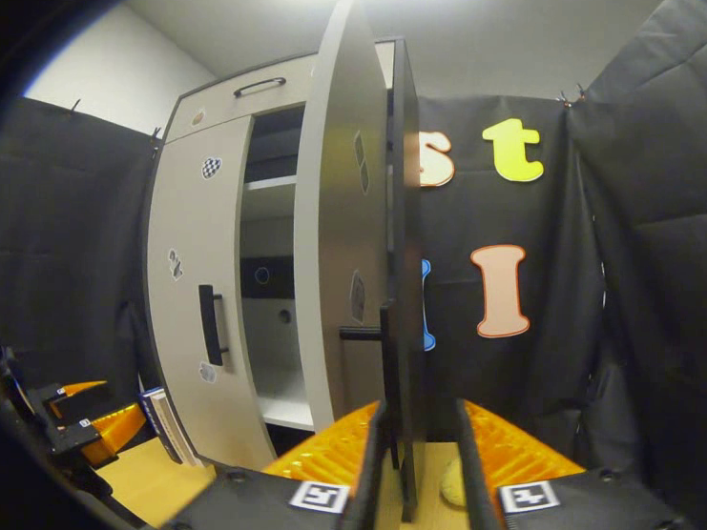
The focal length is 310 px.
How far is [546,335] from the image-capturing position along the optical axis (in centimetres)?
80.6

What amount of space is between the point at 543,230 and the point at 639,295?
40.3 cm

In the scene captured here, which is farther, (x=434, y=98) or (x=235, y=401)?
(x=434, y=98)

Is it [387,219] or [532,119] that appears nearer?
[387,219]

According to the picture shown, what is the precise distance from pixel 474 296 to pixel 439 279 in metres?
0.12

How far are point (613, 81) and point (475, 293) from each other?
34.55 inches

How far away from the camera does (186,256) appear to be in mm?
506

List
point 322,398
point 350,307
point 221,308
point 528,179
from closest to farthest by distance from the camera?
point 322,398 → point 350,307 → point 221,308 → point 528,179

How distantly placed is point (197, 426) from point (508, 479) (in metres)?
0.69

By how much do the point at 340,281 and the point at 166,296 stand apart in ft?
1.64

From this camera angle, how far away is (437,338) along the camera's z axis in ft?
2.94

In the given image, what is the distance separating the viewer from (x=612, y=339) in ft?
2.08

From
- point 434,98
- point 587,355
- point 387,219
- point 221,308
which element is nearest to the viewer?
point 387,219

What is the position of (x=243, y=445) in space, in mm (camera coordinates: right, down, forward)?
(-244, 393, 485)

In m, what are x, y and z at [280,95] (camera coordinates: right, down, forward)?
(-0.154, -0.346, 0.475)

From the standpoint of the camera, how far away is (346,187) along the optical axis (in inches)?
8.22

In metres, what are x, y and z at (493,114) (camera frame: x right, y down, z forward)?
(0.479, -0.641, 0.918)

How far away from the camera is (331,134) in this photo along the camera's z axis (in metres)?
0.17

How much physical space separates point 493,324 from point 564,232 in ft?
1.35

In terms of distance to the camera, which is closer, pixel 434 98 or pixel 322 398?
pixel 322 398

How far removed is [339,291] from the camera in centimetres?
18.8

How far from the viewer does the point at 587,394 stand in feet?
2.23

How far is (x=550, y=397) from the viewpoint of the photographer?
76.3 centimetres
